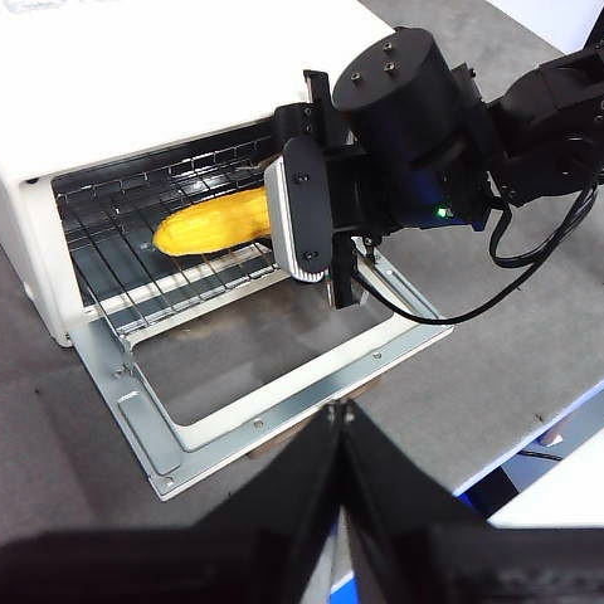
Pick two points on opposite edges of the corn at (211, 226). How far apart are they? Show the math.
Actual span ≈ 4.2 cm
Edges: (205, 200), (218, 252)
Apparent span = √((218 − 205)² + (252 − 200)²) = 54 px
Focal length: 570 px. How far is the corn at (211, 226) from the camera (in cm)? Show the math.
Depth = focal length × actual span ÷ apparent span = 570 × 4.2 ÷ 54 = 44.3 cm
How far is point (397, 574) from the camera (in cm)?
6.9
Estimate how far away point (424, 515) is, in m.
0.080
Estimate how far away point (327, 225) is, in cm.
32.4
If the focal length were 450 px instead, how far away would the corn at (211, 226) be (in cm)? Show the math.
Depth = focal length × actual span ÷ apparent span = 450 × 4.2 ÷ 54 = 35.0 cm
